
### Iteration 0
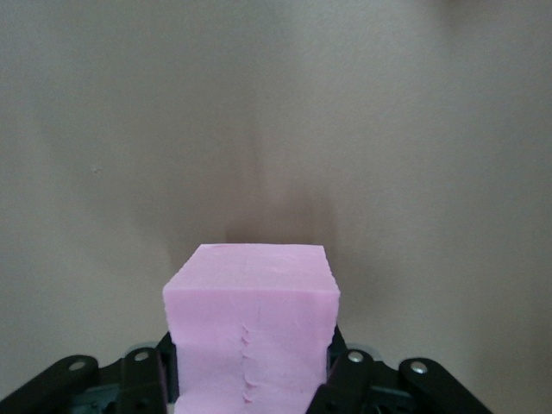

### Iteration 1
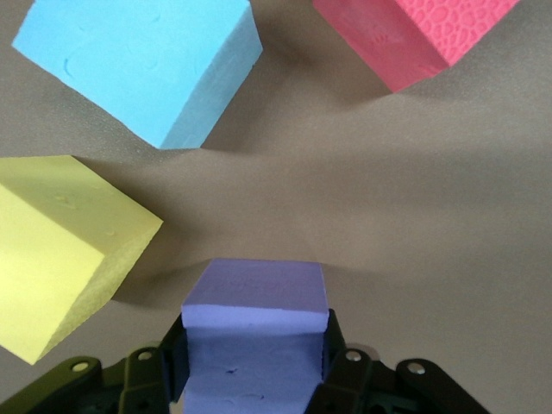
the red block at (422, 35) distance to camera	0.109 meters
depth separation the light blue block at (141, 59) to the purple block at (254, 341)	0.022 meters
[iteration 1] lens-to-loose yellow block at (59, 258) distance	0.127 meters
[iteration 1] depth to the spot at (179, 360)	0.128 meters
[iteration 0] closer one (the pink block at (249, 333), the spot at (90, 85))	the pink block at (249, 333)
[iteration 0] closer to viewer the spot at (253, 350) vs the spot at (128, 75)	the spot at (253, 350)
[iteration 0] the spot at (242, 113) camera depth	0.170 meters
